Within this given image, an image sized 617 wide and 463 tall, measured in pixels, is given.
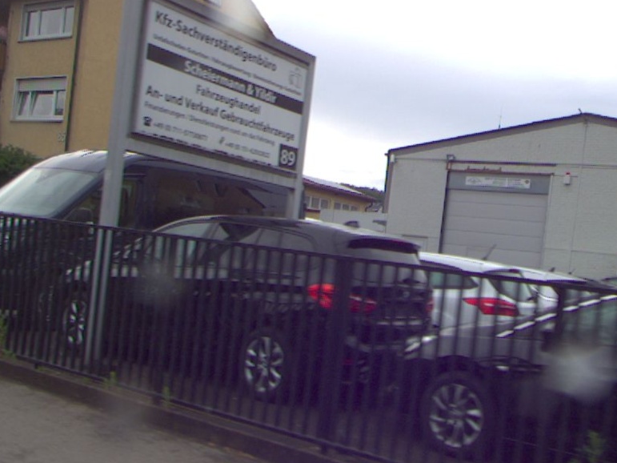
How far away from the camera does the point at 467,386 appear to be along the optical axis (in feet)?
18.2

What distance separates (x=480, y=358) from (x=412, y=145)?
2542cm

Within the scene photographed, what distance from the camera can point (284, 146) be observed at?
31.3ft

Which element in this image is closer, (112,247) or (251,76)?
(112,247)

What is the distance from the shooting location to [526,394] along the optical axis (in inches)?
206

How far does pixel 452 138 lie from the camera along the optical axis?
28233mm

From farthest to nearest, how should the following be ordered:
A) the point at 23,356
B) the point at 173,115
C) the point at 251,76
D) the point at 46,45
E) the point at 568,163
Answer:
the point at 46,45 → the point at 568,163 → the point at 251,76 → the point at 173,115 → the point at 23,356

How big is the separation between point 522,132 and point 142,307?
22.4m

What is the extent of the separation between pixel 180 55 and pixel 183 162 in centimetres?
102

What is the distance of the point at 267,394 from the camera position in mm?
6888

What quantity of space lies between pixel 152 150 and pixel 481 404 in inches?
165

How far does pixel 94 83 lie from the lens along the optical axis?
28116 millimetres

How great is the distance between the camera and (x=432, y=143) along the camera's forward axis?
95.1 feet

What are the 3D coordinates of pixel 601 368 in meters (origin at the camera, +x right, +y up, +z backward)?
(1.76, -0.79, -4.56)

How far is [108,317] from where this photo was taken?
6753 millimetres

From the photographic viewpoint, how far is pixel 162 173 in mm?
11350

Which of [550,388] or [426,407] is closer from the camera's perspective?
[550,388]

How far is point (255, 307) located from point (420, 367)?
1.42 m

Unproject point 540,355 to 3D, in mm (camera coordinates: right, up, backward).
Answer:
(1332, -683, -4386)

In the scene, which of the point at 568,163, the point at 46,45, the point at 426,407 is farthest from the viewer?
the point at 46,45

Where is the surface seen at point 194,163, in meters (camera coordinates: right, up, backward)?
(-1.16, 0.67, -8.47)

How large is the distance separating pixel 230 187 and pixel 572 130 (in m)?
16.8

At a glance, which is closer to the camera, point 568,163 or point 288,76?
point 288,76
